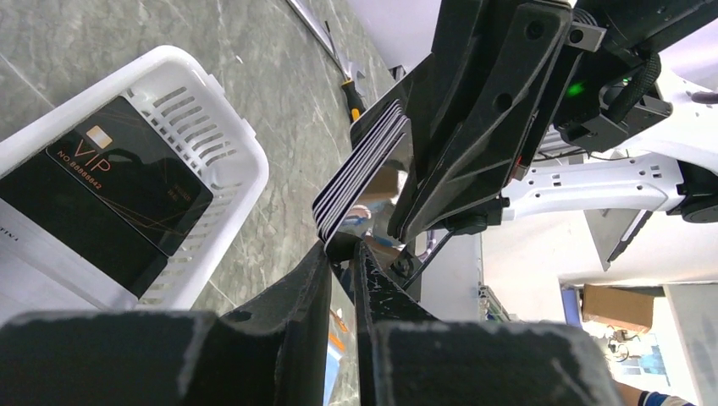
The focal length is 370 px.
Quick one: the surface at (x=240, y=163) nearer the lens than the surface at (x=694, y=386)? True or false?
true
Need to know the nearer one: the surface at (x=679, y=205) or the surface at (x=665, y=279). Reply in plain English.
Going with the surface at (x=679, y=205).
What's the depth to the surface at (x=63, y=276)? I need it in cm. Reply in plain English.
Approximately 17.3 centimeters.
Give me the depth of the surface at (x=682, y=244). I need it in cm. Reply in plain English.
Maybe 170.2 centimeters.
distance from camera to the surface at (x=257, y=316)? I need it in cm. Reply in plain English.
The camera is 7.3 centimeters from the surface at (x=257, y=316).
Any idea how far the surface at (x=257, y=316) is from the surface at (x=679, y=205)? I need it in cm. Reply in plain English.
About 51.2 centimeters, straight-line.
